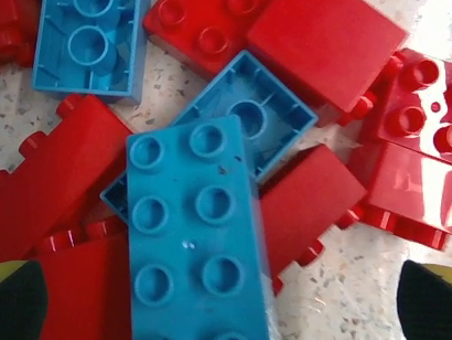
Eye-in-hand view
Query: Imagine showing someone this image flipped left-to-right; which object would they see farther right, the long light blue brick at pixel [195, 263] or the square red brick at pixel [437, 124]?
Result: the long light blue brick
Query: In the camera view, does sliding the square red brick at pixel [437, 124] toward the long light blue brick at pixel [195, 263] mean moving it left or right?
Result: left
